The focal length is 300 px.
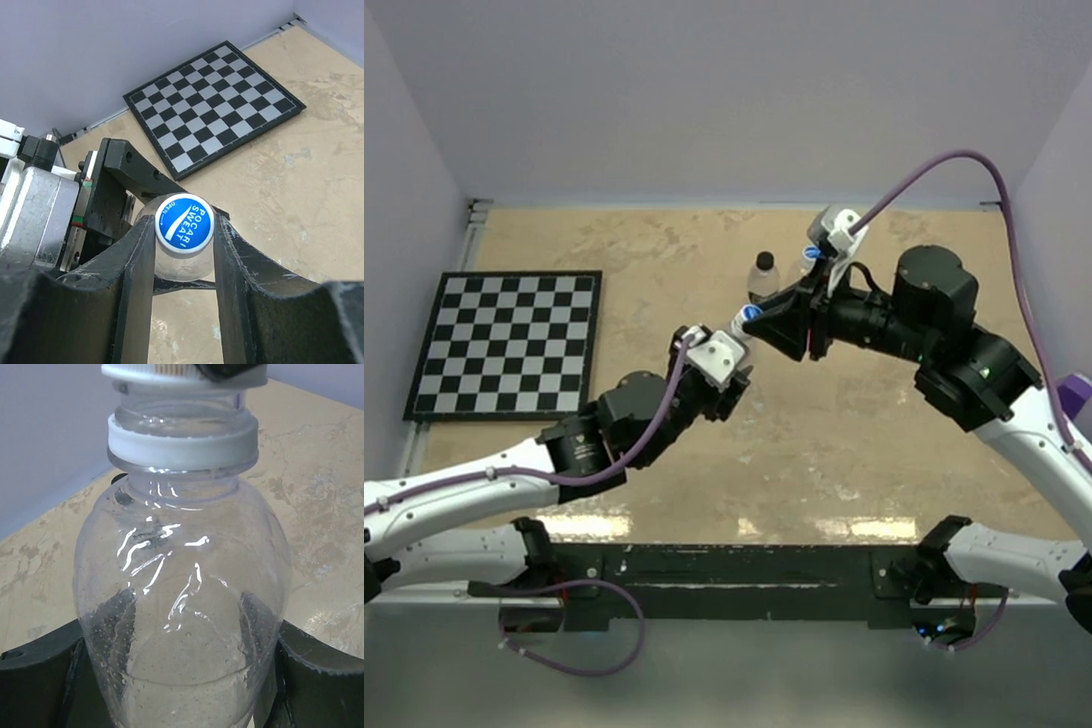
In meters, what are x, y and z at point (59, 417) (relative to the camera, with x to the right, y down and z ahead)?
(-0.234, -0.247, 0.583)

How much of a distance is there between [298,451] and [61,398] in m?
0.461

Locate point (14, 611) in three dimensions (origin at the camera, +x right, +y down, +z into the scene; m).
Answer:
(-0.274, 0.108, 0.501)

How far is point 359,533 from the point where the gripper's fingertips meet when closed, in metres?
0.390

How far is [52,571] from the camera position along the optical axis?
0.533 metres

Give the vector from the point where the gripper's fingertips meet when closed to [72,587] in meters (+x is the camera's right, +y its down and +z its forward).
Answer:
(-0.182, 0.043, 0.351)

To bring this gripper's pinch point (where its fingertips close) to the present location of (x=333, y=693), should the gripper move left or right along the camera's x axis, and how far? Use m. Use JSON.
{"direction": "right", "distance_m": 0.022}

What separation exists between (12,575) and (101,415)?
0.358 metres

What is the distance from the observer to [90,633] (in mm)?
93

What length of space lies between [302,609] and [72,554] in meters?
0.396

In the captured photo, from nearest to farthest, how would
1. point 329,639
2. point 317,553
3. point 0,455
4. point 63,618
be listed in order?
1. point 329,639
2. point 317,553
3. point 63,618
4. point 0,455

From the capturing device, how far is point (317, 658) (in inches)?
2.70

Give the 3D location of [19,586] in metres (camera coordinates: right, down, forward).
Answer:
(-0.281, 0.070, 0.530)

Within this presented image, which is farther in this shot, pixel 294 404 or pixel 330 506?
pixel 294 404

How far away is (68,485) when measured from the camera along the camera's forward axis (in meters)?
0.662

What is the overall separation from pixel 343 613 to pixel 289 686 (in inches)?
14.04

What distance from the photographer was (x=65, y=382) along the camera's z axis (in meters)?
0.554

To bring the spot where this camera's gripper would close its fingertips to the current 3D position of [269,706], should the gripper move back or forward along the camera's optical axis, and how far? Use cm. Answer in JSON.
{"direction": "back", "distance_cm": 6.2}

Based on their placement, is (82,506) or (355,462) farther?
(82,506)

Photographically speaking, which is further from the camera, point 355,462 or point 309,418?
point 309,418

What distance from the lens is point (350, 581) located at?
1.280 feet

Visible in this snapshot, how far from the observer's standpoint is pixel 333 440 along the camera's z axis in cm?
56.0

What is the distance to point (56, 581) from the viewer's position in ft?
1.695

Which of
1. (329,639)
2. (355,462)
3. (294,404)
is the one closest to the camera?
(329,639)

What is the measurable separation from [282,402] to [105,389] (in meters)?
0.396

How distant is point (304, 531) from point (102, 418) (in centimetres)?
46.7

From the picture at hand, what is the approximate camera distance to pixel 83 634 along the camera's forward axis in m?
0.091
